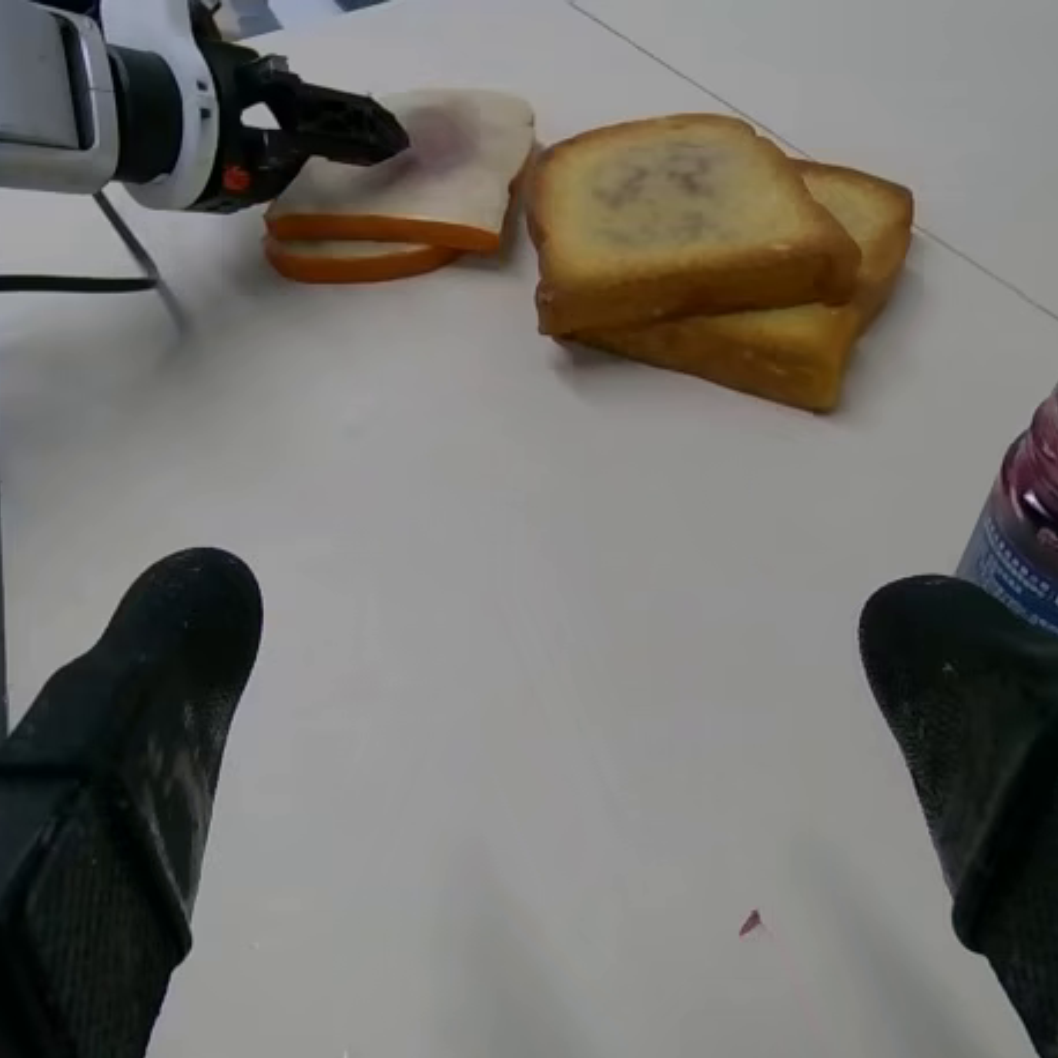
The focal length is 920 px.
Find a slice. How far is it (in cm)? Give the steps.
Position in the image: (668, 218)
Edges: (531, 235), (813, 202)
Span in pixels = sqrt((813 - 531)**2 + (235 - 202)**2) = 284 px
Physical span ~ 10.4 cm
Depth = focal length * physical span / span in pixels = 920 * 10.4 / 284 = 33.7 cm
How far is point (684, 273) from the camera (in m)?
0.316
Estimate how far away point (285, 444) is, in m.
0.333
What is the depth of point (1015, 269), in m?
0.359
